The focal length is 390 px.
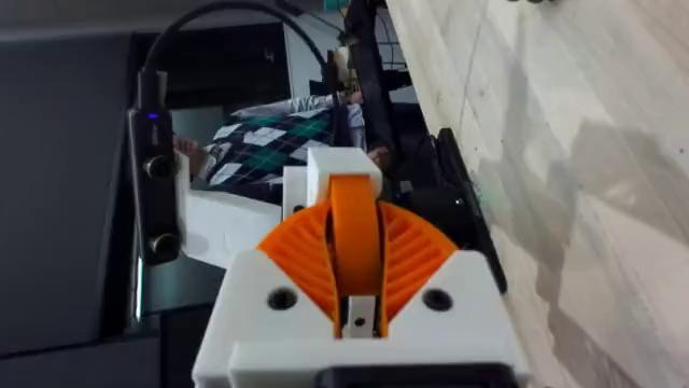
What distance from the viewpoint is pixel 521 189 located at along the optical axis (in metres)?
0.324

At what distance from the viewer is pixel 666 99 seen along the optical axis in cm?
18.4

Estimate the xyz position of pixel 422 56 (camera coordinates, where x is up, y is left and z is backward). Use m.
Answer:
(0.180, -0.100, -0.538)

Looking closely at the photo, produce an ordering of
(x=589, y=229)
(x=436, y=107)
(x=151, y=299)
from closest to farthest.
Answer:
(x=589, y=229)
(x=436, y=107)
(x=151, y=299)

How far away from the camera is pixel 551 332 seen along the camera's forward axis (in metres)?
0.308

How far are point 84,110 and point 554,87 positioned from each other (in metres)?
2.810

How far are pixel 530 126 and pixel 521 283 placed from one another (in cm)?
13.9

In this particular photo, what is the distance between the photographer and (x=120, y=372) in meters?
1.899

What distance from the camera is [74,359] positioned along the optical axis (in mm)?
1903

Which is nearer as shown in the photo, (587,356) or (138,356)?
(587,356)

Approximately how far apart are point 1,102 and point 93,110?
0.512 meters

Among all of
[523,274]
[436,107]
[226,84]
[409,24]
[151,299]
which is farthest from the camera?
[226,84]

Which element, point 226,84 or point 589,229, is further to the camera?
point 226,84

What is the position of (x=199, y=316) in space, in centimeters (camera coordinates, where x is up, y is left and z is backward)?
(-53.8, 62.8, -165.4)

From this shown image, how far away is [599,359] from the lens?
0.257m

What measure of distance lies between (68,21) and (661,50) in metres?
3.167

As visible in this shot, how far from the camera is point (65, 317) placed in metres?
1.991

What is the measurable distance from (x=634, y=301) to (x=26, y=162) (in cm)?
286.9

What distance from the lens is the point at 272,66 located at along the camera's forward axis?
301.7 cm

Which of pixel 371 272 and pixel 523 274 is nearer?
pixel 371 272

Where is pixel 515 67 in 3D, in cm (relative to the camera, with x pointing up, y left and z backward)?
(9.5, -13.0, -30.9)

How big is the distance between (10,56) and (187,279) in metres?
1.792

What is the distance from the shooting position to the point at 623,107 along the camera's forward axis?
0.688ft
